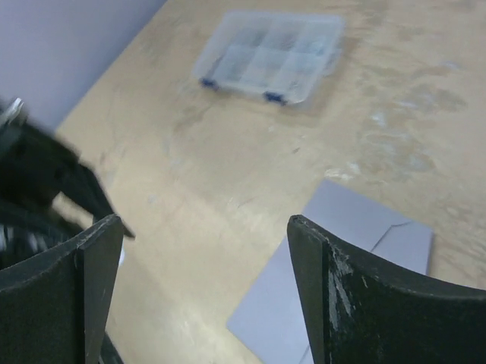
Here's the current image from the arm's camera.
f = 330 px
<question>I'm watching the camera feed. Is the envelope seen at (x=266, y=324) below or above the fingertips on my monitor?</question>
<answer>below</answer>
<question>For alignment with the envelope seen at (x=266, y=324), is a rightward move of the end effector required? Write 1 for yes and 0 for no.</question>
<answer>1</answer>
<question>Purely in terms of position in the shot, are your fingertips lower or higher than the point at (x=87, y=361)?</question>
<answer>higher</answer>
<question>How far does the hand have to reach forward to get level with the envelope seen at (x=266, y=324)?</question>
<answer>6.2 centimeters</answer>
